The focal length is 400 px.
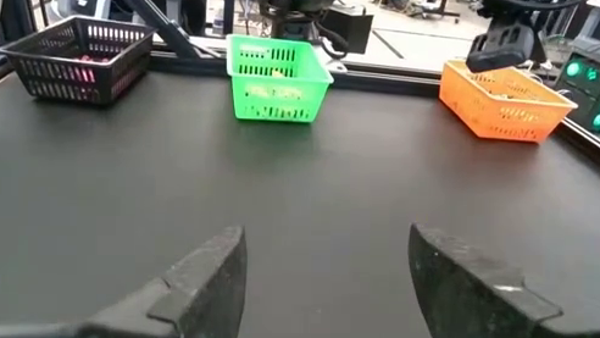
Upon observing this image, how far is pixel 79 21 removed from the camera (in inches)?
20.07

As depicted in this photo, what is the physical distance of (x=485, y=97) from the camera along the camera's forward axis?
46.7cm

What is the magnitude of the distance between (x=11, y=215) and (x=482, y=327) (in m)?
0.31

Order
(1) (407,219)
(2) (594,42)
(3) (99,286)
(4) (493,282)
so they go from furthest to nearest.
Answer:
(2) (594,42) > (1) (407,219) > (3) (99,286) > (4) (493,282)

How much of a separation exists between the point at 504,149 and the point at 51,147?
0.49 meters

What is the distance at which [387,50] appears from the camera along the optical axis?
11.517ft

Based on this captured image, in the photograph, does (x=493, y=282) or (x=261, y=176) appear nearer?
(x=493, y=282)

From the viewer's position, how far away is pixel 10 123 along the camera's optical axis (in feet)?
1.23

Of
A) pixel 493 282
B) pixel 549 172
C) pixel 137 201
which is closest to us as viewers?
pixel 493 282

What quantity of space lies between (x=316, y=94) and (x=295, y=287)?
0.790 feet

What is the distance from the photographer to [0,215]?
27.0 cm

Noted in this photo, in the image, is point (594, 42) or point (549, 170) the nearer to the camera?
point (549, 170)

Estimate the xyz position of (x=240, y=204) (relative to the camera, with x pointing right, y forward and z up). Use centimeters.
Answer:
(-4.8, 31.9, -2.9)

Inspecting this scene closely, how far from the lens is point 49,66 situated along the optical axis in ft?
1.29

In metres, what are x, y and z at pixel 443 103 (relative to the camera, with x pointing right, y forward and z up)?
(0.211, 0.591, 0.097)

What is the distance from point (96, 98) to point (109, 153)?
0.320 feet

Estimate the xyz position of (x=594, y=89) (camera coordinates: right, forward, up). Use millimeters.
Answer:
(2013, 2745, 540)

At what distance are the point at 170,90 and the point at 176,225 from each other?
0.26 m

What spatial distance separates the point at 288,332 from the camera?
8.81 inches

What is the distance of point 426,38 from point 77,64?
4124 mm

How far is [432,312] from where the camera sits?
0.291 ft

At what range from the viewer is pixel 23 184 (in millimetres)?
302
